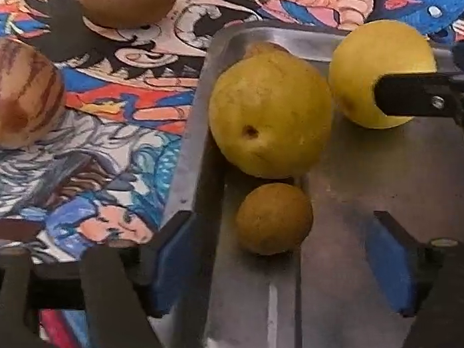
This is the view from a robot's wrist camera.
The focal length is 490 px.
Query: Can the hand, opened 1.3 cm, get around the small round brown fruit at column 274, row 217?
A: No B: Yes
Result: A: No
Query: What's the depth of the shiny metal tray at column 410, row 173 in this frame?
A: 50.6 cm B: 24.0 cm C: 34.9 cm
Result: B: 24.0 cm
